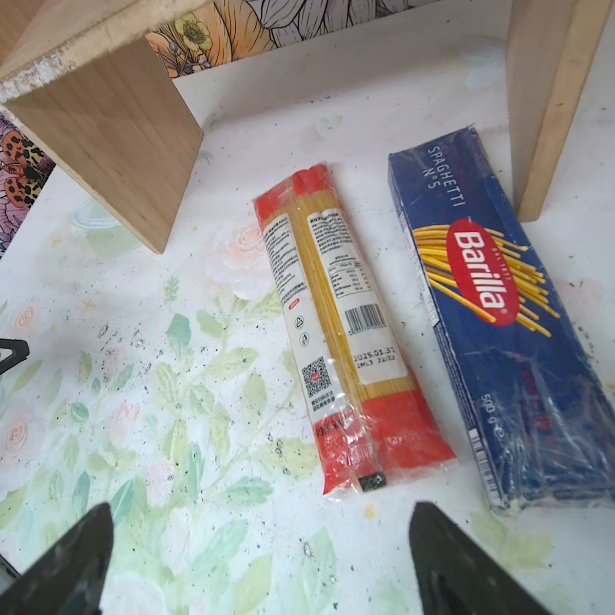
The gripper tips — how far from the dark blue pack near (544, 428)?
174 mm.
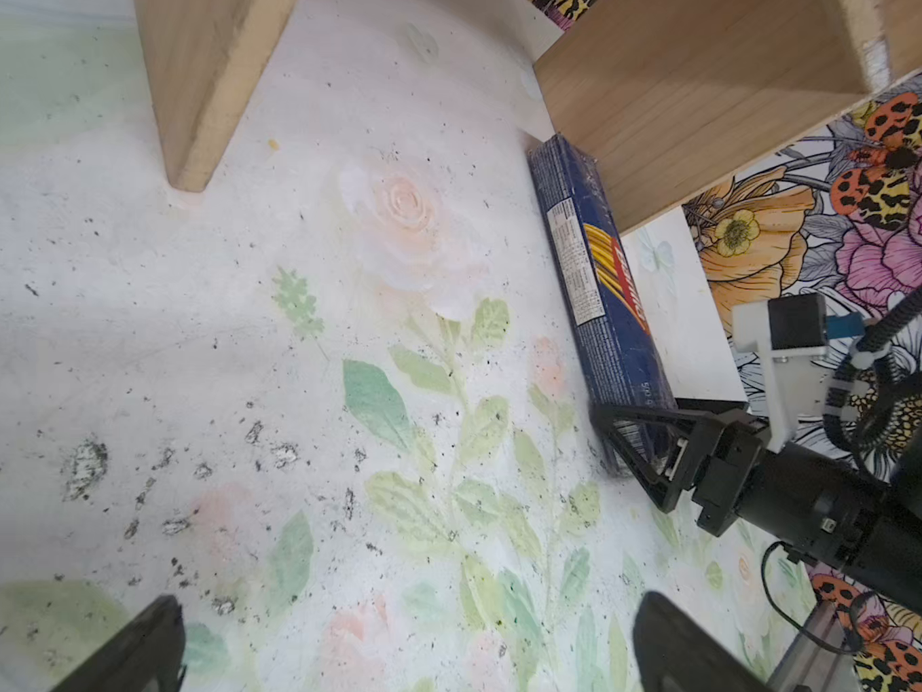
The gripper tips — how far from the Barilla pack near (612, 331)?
313 mm.
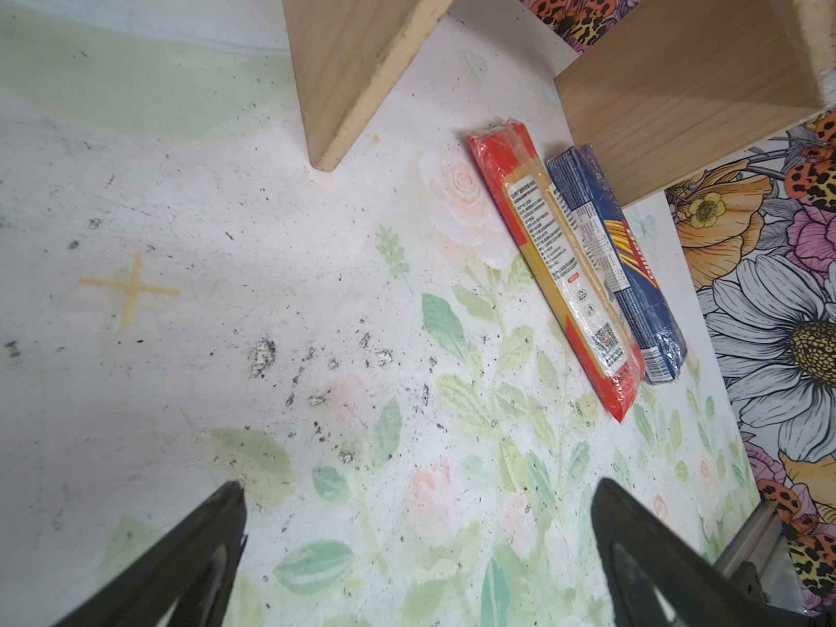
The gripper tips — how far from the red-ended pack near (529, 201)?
275 mm.
